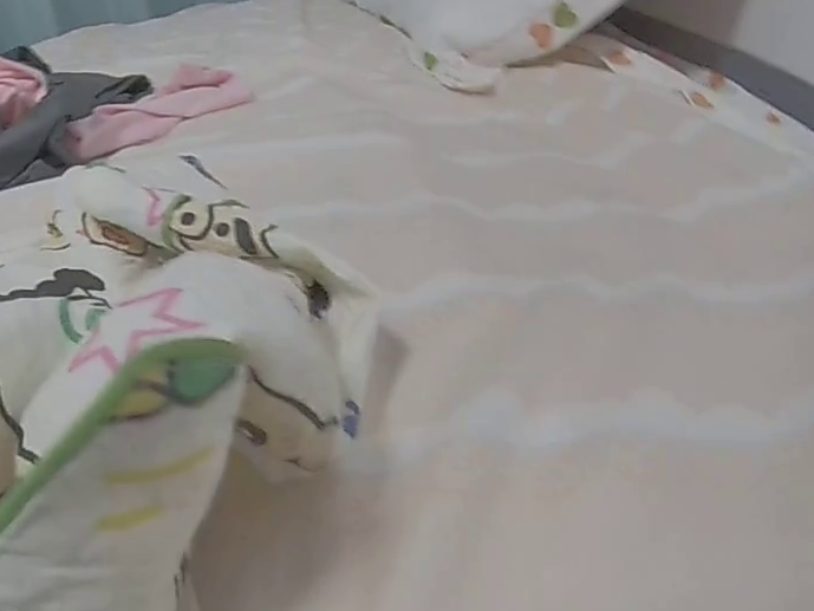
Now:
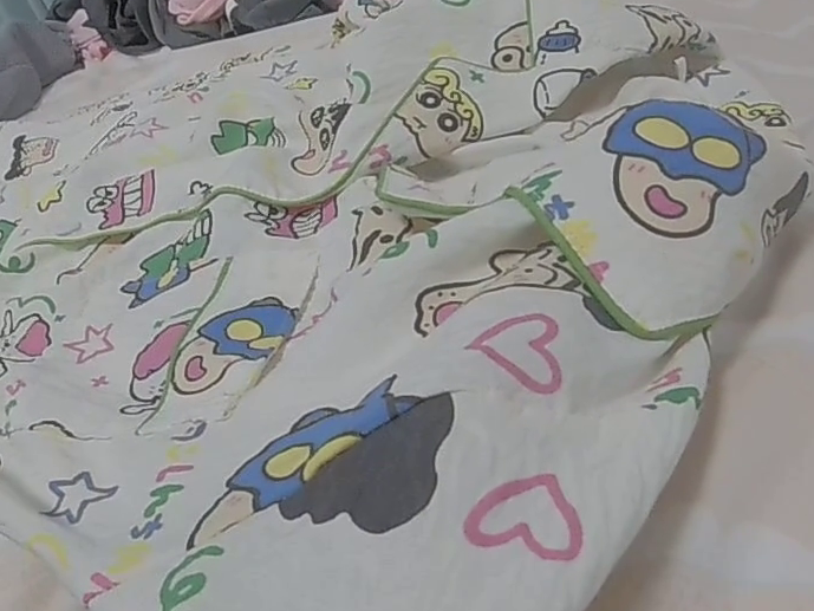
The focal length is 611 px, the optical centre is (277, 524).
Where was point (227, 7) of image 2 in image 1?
out of view
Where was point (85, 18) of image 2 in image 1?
out of view
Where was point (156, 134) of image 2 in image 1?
out of view
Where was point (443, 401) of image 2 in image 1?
moved
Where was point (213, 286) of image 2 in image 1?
out of view
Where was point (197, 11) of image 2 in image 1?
out of view
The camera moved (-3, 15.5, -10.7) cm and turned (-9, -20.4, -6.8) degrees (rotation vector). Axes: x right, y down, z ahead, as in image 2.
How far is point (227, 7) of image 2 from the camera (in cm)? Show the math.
Same point in image 1: out of view, so can't triangulate
Depth by eye ≈ 45.7 cm
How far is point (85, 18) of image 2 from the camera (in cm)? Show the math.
Same point in image 1: out of view, so can't triangulate
Depth by eye ≈ 59.4 cm
